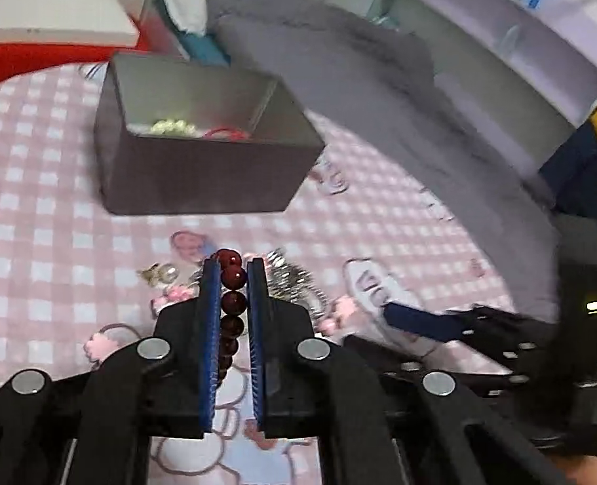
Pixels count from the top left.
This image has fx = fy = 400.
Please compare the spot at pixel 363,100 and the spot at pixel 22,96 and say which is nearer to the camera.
The spot at pixel 22,96

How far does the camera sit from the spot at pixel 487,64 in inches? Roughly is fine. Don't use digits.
Fifty-nine inches

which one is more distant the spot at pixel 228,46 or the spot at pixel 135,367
The spot at pixel 228,46

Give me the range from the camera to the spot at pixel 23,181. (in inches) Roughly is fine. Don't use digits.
Eight inches

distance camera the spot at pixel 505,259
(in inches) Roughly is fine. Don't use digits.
Thirty-five inches

